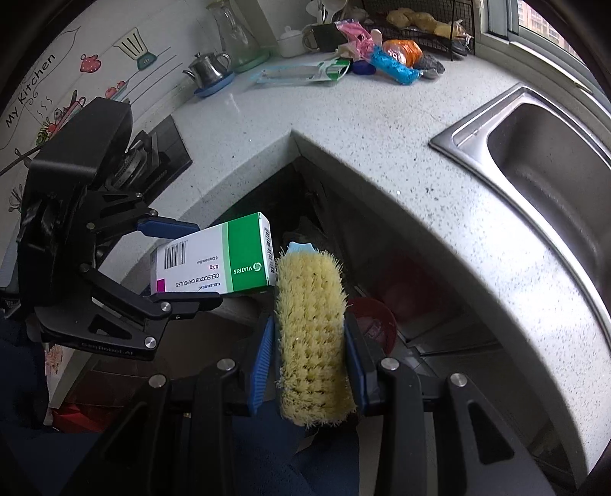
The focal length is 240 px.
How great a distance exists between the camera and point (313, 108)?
11.83 inches

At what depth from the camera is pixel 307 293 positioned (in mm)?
121

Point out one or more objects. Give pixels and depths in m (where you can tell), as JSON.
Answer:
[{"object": "scrubbing brush", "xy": [310, 335], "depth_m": 0.108}, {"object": "small steel teapot", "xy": [207, 69]}, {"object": "red bin", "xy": [371, 321], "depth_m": 0.770}]

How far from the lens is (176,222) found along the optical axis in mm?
185

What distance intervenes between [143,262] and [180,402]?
0.864ft

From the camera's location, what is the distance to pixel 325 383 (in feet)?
0.31

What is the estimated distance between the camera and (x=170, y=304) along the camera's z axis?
135 millimetres

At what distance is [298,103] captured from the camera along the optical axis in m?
0.32

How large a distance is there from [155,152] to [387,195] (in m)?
0.48

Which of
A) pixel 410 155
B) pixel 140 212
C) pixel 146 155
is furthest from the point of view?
pixel 146 155

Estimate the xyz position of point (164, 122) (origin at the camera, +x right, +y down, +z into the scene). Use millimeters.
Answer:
(-426, -411, 499)

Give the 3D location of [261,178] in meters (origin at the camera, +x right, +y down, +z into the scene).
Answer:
(-0.066, -0.116, 0.310)

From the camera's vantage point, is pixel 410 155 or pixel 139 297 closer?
pixel 139 297

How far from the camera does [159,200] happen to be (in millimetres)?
328

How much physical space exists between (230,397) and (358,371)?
0.154ft

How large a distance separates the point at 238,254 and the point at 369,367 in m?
0.13

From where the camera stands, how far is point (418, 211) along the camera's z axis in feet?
0.61

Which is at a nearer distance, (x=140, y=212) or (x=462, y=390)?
(x=462, y=390)
